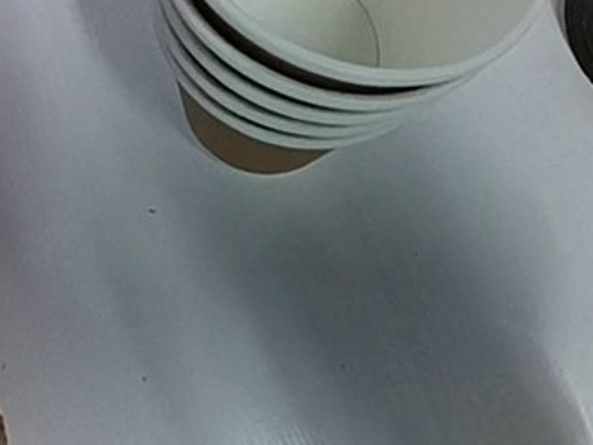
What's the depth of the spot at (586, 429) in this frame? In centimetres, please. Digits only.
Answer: 26.1
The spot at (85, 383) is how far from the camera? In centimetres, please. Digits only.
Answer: 22.6
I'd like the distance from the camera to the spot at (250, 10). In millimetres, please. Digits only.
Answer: 198
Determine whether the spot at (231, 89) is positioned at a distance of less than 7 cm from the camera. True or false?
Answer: False.
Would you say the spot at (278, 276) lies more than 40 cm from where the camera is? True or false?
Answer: False.
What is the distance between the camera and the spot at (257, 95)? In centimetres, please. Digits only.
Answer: 13.3
